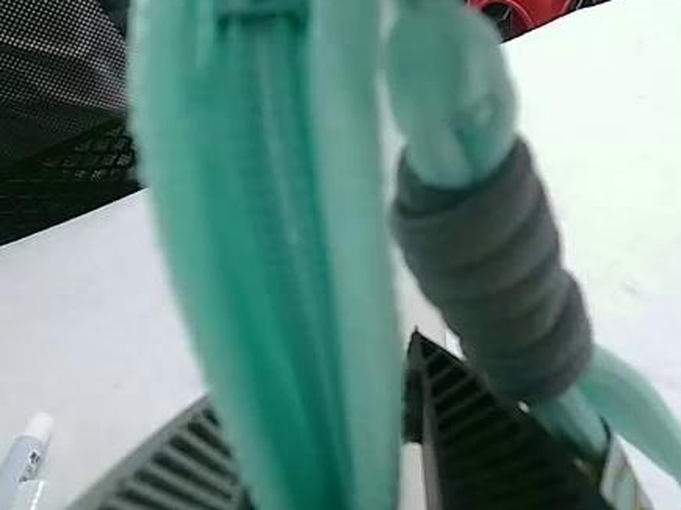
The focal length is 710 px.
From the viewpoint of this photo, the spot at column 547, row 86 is 0.486 meters away.
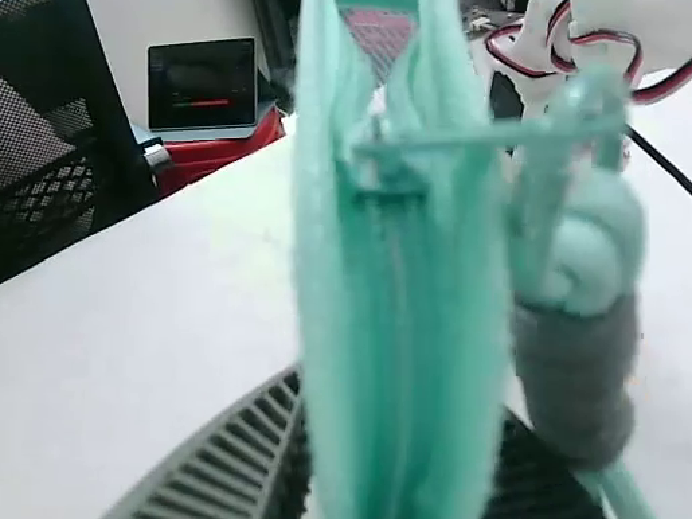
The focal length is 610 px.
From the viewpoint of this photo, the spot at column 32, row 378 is 0.339 meters away.
